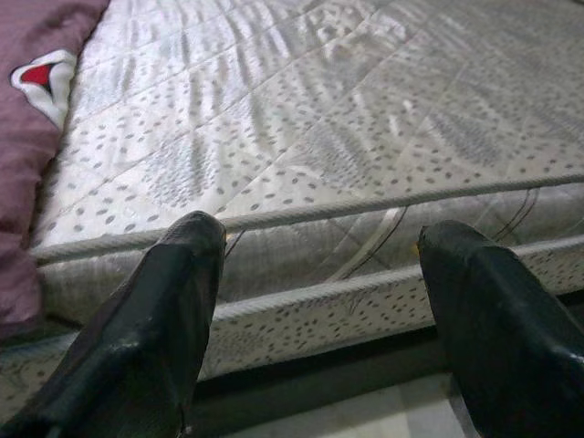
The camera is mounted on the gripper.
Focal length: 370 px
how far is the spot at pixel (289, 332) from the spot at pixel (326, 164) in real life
It's about 16.9 cm.
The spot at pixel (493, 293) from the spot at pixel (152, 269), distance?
That's roughly 6.1 cm.
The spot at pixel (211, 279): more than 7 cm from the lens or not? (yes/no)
yes
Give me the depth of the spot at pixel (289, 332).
36.8 cm, roughly.
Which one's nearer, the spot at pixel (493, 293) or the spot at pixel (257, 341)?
The spot at pixel (493, 293) is the nearer one.
